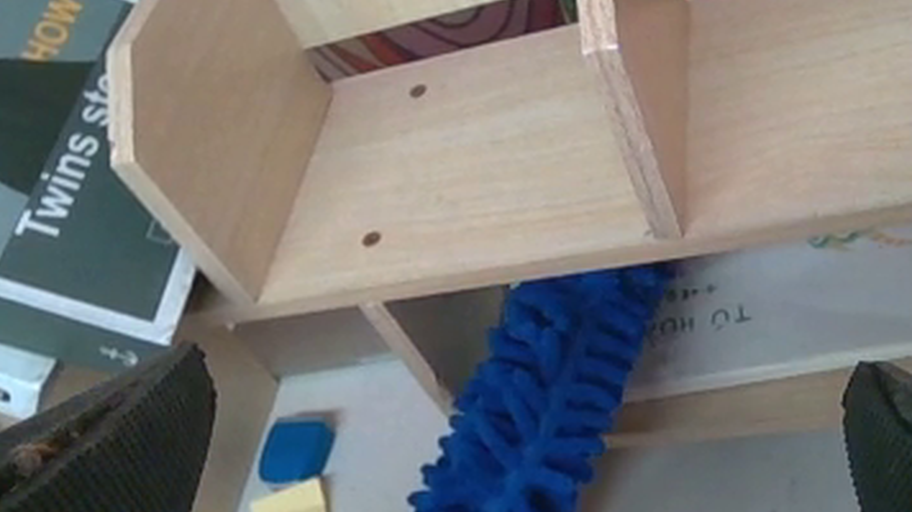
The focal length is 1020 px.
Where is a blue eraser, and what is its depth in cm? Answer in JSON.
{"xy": [295, 449], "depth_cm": 69.0}
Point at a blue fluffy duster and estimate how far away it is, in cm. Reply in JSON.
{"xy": [490, 505], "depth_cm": 38.2}
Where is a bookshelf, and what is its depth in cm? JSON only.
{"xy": [874, 96], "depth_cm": 37.5}
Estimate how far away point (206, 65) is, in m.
0.419
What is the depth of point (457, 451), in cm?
40.6
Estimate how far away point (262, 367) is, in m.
0.744
